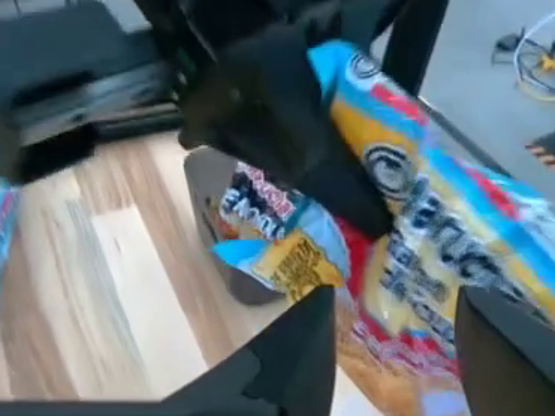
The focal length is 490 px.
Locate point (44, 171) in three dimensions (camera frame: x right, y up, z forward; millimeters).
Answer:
(-73, 11, 168)

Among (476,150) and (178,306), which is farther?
(476,150)

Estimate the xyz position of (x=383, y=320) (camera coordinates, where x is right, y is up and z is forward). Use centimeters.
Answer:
(3.9, -4.2, 17.6)

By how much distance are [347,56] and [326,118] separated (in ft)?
0.075

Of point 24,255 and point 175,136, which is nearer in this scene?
point 24,255

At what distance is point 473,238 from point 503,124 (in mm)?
2325

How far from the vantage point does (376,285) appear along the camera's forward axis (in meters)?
0.176

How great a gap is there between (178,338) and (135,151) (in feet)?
0.815

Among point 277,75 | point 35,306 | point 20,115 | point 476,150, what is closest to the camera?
point 20,115

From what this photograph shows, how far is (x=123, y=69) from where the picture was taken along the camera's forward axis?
0.152m

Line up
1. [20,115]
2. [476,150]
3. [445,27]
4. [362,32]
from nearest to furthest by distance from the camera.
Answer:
1. [20,115]
2. [362,32]
3. [476,150]
4. [445,27]

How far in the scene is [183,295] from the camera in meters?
0.460

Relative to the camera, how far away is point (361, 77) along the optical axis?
165mm

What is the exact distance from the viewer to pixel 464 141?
2086 millimetres

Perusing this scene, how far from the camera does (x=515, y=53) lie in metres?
2.728

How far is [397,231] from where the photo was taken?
167mm

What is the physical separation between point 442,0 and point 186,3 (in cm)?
134.3

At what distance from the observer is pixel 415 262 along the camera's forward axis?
16.1cm

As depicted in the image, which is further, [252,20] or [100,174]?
[100,174]

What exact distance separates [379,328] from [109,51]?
12.7cm

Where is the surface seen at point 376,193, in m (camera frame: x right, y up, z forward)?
(0.036, 0.005, 0.172)

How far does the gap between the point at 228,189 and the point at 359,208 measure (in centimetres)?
29.4

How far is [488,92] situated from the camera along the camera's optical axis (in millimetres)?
2396
